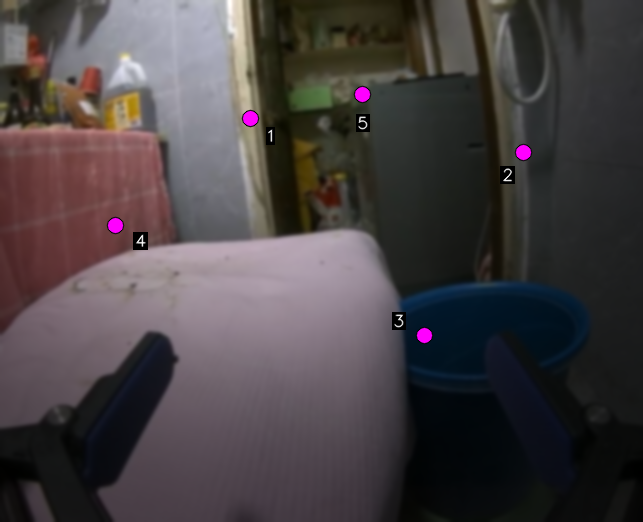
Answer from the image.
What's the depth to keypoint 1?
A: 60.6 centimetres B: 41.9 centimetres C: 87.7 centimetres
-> C: 87.7 centimetres
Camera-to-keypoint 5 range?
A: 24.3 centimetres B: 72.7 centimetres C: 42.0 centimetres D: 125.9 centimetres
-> D: 125.9 centimetres
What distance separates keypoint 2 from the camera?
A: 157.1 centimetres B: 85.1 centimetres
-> B: 85.1 centimetres
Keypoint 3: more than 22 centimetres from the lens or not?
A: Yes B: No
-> A: Yes
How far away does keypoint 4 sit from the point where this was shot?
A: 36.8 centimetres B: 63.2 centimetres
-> B: 63.2 centimetres
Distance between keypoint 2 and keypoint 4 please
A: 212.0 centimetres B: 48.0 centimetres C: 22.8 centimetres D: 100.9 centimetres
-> D: 100.9 centimetres
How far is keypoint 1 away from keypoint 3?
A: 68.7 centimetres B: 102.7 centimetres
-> A: 68.7 centimetres
